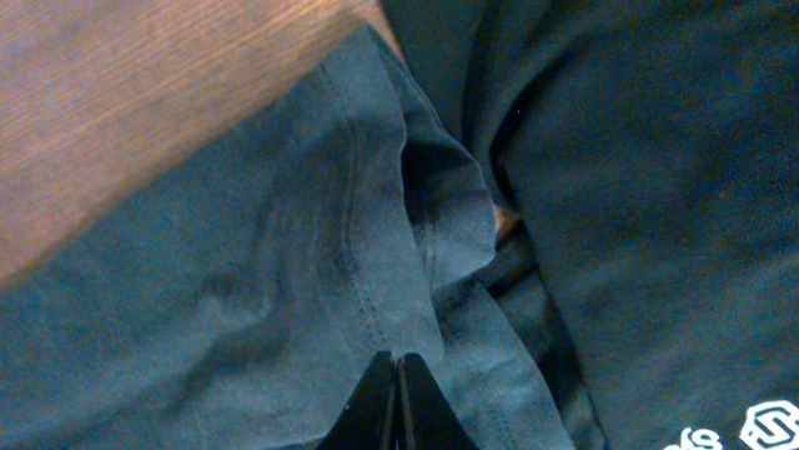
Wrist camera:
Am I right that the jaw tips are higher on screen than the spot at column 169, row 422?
Yes.
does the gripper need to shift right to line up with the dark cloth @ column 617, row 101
Yes.
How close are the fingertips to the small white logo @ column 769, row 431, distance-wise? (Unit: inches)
Around 6.5 in to the small white logo @ column 769, row 431.
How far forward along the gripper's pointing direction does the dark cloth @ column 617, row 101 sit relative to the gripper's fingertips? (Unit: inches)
Roughly 2.9 in.
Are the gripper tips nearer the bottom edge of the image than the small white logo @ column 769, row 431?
No.
